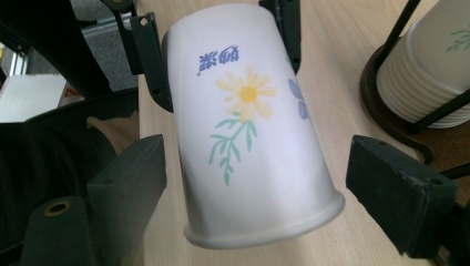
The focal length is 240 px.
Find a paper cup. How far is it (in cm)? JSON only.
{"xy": [263, 196], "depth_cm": 6.3}
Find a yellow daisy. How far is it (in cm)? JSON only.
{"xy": [247, 89], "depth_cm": 7.1}
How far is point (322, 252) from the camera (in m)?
0.164
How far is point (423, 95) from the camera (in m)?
0.154
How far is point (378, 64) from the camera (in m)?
0.203
